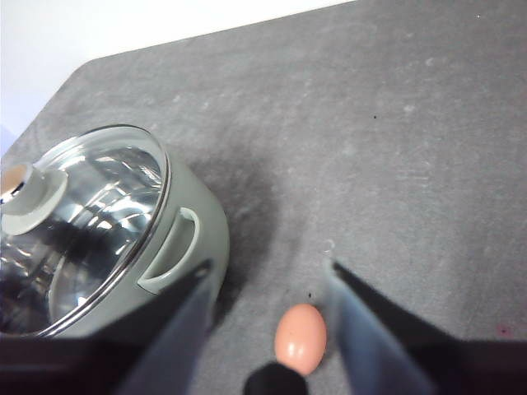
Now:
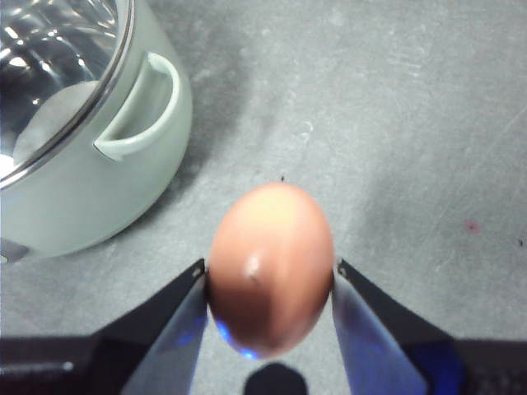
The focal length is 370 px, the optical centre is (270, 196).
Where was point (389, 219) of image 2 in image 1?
hidden
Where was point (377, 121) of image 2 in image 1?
[393, 232]
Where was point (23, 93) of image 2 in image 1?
[108, 247]
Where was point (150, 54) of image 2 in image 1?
[180, 208]
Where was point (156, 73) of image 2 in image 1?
[187, 220]
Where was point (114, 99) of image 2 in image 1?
[153, 245]
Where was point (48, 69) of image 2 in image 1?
[126, 226]
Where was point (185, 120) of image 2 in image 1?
[220, 252]
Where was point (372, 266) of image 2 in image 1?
hidden
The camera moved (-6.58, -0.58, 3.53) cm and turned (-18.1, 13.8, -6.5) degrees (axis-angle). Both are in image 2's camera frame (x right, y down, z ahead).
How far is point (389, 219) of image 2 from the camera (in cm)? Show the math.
Match in image 1: hidden, so can't triangulate
Estimated depth ≈ 30.9 cm
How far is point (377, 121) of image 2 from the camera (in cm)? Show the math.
Match in image 1: (393, 232)
Lens distortion: small
Corrected for the turn = (393, 232) rotated by (18.1, -13.8, 6.5) degrees = (302, 123)
Shift in x = 302 - 377 = -75 px
Pixels from centre = 302 - 270 = 32 px
Depth = (focal length * move right - pixels from centre * move ahead) / shift = (370 * (-6.58) - 32 * 3.53) / (-75) = (-2434.6 - 112.96) / (-75) = -2547.56 / (-75) = 34.0 cm
